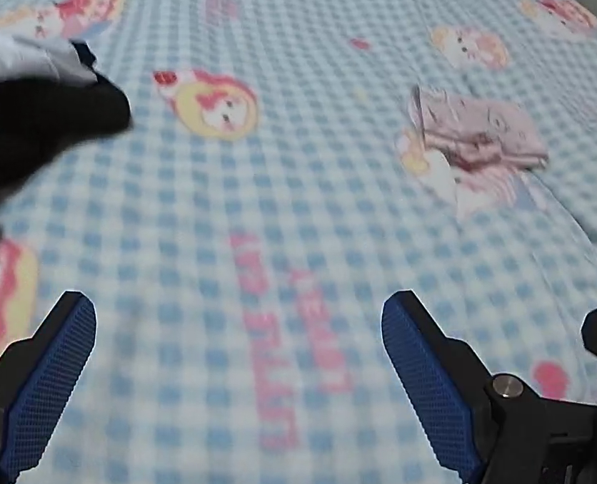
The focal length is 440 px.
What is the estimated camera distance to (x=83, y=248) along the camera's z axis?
0.954ft

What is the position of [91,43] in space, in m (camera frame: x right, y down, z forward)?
(-0.274, -0.264, 0.500)

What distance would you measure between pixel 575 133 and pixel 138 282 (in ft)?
1.86

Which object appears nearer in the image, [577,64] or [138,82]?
[138,82]

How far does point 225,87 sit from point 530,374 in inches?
16.74

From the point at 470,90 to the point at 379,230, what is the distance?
379 millimetres

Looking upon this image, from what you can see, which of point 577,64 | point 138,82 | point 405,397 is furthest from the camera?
point 577,64

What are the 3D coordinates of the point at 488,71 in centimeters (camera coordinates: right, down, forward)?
(31.3, -25.9, 62.5)

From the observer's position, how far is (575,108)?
0.55m

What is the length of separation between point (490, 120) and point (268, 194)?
0.34 m

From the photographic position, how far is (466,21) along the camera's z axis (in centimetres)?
70.3

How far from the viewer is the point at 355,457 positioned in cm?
24.4

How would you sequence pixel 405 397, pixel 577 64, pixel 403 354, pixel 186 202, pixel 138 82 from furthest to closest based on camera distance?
1. pixel 577 64
2. pixel 138 82
3. pixel 186 202
4. pixel 405 397
5. pixel 403 354

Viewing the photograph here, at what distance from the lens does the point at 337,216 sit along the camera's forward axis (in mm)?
376

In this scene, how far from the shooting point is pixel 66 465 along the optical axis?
200 millimetres

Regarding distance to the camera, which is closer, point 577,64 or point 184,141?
point 184,141

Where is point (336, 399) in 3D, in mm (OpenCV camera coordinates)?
(25, 97, 260)

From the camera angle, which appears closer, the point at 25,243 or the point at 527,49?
the point at 25,243

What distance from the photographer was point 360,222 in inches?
14.81

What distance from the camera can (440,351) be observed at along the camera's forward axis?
0.09 meters

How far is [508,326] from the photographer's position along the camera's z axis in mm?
325

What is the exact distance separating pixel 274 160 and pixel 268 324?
178 mm

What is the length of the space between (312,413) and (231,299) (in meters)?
0.10
